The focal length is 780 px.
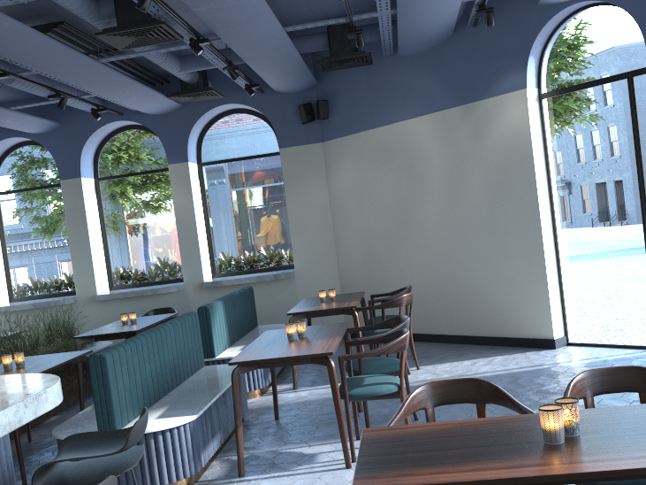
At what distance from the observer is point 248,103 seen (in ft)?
35.4

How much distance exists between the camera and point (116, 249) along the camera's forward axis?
11.6 m

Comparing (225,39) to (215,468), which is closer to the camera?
(215,468)

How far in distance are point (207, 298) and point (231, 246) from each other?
91 cm

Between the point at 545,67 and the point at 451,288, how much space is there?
2.64 meters

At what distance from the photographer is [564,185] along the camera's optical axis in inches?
321

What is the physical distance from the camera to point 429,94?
359 inches

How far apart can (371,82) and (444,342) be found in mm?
3313

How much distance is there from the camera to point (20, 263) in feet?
38.4

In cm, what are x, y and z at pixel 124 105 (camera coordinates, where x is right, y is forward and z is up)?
(-266, 1042, 182)

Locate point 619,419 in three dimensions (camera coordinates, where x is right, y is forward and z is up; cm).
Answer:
(105, 280, -62)

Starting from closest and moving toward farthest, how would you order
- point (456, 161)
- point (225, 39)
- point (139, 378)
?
point (139, 378) < point (225, 39) < point (456, 161)

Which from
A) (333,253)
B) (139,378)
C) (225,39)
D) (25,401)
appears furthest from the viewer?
(333,253)

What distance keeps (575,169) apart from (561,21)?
4.80ft

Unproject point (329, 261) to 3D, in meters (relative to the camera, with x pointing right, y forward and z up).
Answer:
(0.08, 10.74, -0.26)

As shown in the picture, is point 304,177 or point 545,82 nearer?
point 545,82

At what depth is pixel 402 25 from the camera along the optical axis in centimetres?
789

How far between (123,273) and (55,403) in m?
8.92

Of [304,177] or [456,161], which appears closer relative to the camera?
[456,161]

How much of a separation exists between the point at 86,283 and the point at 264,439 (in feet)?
19.7

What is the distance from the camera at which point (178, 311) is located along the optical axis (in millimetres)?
10981

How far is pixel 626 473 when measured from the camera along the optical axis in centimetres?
229

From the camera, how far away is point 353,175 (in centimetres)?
1027
